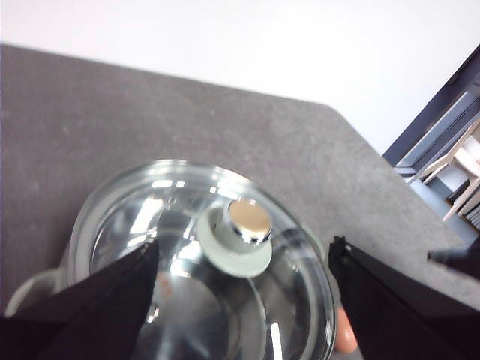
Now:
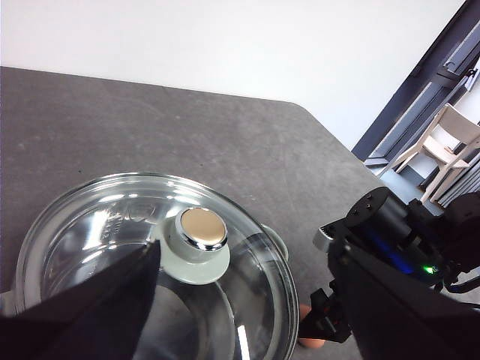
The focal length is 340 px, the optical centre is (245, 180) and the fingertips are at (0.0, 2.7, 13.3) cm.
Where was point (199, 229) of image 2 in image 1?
[246, 220]
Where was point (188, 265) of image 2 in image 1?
[230, 256]
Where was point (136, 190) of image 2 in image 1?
[183, 178]
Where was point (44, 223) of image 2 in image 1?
[93, 206]
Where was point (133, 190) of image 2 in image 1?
[180, 177]
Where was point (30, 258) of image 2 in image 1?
[81, 237]
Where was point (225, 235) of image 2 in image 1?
[270, 229]
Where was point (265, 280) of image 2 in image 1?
[300, 279]
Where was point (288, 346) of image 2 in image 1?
[325, 347]
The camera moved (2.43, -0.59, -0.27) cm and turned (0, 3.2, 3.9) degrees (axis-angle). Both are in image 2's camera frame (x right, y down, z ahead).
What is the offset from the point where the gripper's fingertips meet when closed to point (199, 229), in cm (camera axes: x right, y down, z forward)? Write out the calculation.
Same point in image 1: (246, 220)
Lens distortion: small
Without the rotation = (246, 220) rotated by (0, -3.2, -3.9) degrees = (230, 221)
Disparity in x = 230 - 199 = 31 px
Pixels from centre = 230 - 245 = -15 px
Depth = (focal length · move right - pixels from centre · move ahead) / disparity = (340 · 2.43 - (-15) · (-0.27)) / 31 = (826.2 - 4.05) / 31 = 822.15 / 31 = 26.5 cm
Right of the camera = (x - centre x) · depth / focal length = (199 - 245) · 26.5 / 340 = -3.6 cm
Down from the camera = (y - centre y) · depth / focal length = (229 - 180) · 26.5 / 340 = 3.8 cm
From the fingertips = (right, down, depth) - fingertips = (-3.6, 3.8, 26.5) - (0.0, 2.7, 13.3) = (-3.6, 1.1, 13.2) cm
Would the fingertips close on that exact spot? no
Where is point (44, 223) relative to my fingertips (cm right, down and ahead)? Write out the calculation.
Same point in image 1: (93, 206)
Lens distortion: small
Without the rotation = (93, 206) rotated by (0, -3.2, -3.9) degrees = (72, 218)
Disparity in x = 72 - 44 = 28 px
Pixels from centre = 72 - 245 = -173 px
Depth = (focal length · move right - pixels from centre · move ahead) / disparity = (340 · 2.43 - (-173) · (-0.27)) / 28 = (826.2 - 46.71) / 28 = 779.49 / 28 = 27.8 cm
Right of the camera = (x - centre x) · depth / focal length = (44 - 245) · 27.8 / 340 = -16.4 cm
Down from the camera = (y - centre y) · depth / focal length = (223 - 180) · 27.8 / 340 = 3.5 cm
From the fingertips = (right, down, depth) - fingertips = (-16.4, 3.5, 27.8) - (0.0, 2.7, 13.3) = (-16.4, 0.8, 14.5) cm
Would the fingertips close on that exact spot? no
